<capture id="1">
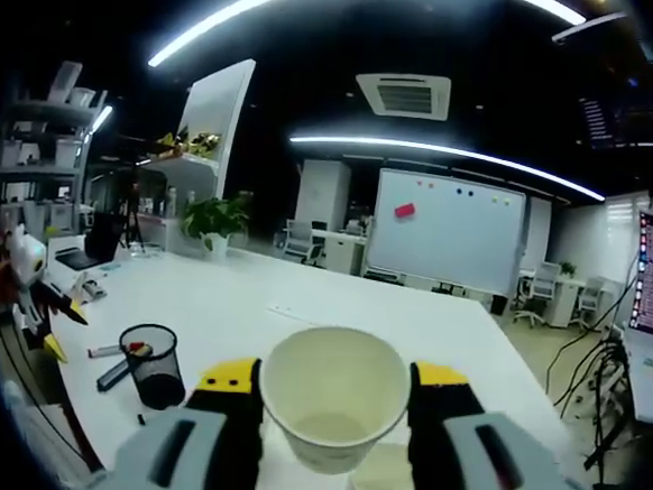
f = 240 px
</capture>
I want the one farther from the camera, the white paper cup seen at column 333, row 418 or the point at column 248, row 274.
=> The point at column 248, row 274.
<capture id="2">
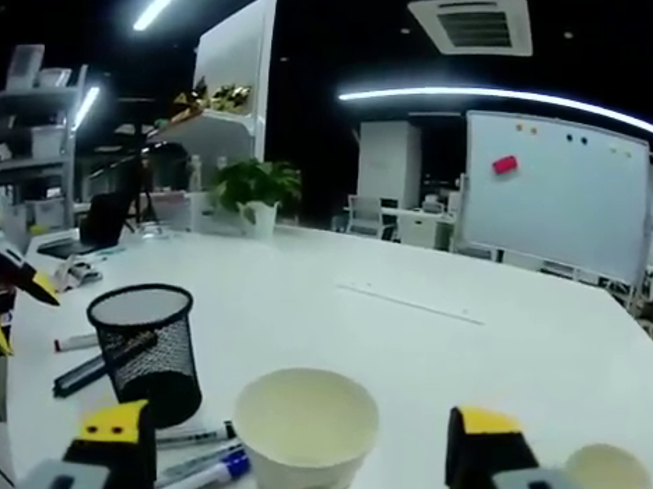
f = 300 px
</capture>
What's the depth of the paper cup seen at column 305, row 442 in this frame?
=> 105 mm.
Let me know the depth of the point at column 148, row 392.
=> 168 mm.
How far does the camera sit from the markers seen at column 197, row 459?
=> 142 mm.
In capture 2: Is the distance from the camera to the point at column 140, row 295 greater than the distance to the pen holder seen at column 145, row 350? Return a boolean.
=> True
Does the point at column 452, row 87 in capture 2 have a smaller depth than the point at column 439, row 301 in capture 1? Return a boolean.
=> False
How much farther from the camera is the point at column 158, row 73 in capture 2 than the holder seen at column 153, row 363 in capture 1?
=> 2997 mm.
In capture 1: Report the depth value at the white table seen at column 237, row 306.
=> 627 mm.
